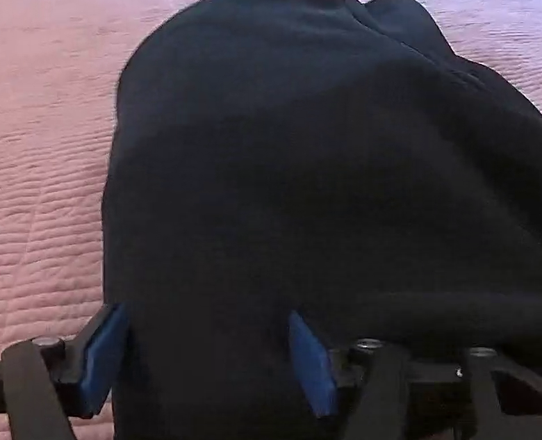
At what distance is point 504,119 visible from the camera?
223 millimetres

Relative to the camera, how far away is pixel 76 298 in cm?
25.8

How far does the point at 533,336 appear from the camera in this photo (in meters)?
0.17

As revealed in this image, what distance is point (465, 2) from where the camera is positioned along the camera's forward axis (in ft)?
2.45

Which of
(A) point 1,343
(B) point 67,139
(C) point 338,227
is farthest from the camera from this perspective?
(B) point 67,139

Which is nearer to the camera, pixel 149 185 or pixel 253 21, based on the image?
pixel 149 185

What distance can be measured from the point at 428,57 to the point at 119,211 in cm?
18.1

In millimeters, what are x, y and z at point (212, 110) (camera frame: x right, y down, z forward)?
(-25, -48, 221)

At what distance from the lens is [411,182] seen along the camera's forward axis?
199mm

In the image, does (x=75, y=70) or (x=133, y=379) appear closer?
(x=133, y=379)

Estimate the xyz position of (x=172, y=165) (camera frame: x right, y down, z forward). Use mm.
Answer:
(-39, -22, 202)

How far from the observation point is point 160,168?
0.661ft

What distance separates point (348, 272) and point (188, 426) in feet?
0.25

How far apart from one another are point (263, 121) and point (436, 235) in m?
0.08

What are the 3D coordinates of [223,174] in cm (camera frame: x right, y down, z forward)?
(-1.8, -1.8, 19.8)

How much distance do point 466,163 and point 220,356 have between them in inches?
5.41

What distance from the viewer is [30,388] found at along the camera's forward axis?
0.08 m

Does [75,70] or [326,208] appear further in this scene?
[75,70]

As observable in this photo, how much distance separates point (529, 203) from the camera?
213 mm

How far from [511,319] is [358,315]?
5.8 centimetres

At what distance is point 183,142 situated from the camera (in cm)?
20.7

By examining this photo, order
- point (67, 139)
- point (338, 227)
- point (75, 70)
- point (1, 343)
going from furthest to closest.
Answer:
point (75, 70), point (67, 139), point (1, 343), point (338, 227)

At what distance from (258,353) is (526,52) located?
0.55 meters
